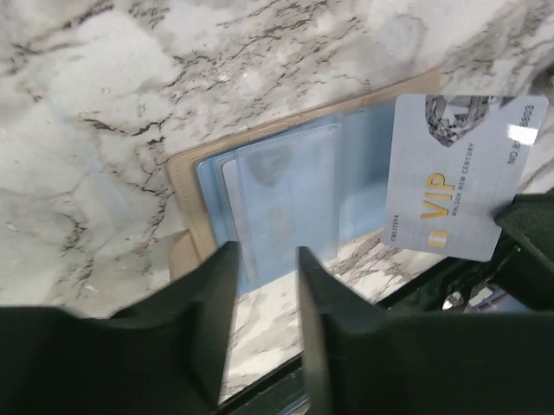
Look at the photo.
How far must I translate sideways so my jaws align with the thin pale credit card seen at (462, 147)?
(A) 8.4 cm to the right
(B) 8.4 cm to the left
A
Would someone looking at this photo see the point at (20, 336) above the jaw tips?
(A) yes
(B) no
B
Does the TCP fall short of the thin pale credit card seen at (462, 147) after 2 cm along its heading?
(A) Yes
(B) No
A
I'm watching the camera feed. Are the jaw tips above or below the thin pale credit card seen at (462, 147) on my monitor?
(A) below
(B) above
A
